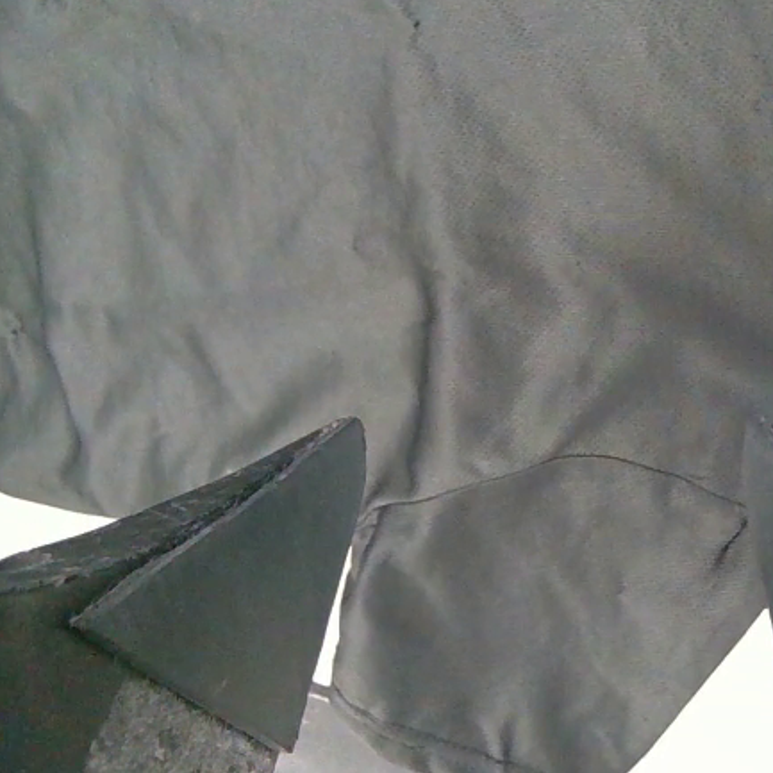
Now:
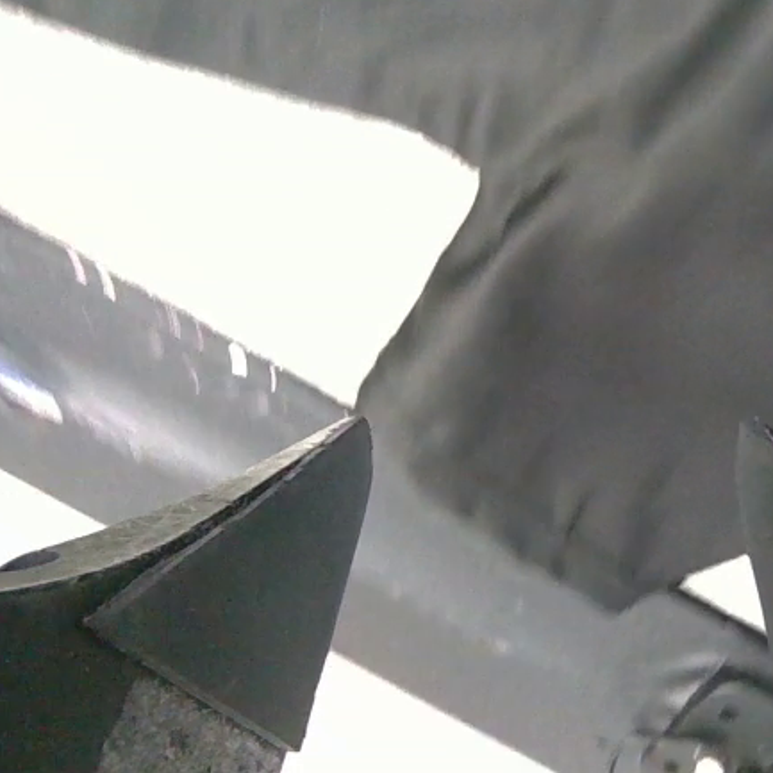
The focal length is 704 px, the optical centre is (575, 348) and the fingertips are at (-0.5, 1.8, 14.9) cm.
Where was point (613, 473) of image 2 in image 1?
[521, 695]
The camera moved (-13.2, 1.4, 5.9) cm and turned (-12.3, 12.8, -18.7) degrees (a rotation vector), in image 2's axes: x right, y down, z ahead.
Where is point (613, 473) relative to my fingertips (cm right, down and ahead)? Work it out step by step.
Same point in image 1: (521, 695)
Lens distortion: small
Corrected for the turn = (521, 695) rotated by (12.3, -12.8, 18.7) degrees = (285, 479)
Disparity in x = 285 - 613 = -328 px
Pixels from centre = 285 - 575 = -290 px
Depth = (focal length × move right - pixels from centre × move ahead) / disparity = (704 × (-13.2) - (-290) × 5.9) / (-328) = (-9292.8 - (-1711)) / (-328) = -7581.8 / (-328) = 23.1 cm
Right of the camera = (x - centre x) × depth / focal length = (613 - 575) × 23.1 / 704 = 1.2 cm
Down from the camera = (y - centre y) × depth / focal length = (473 - 348) × 23.1 / 704 = 4.1 cm
From the fingertips = (right, down, depth) - fingertips = (1.2, 4.1, 23.1) - (-0.5, 1.8, 14.9) = (1.7, 2.3, 8.2) cm
Between the fingers? no
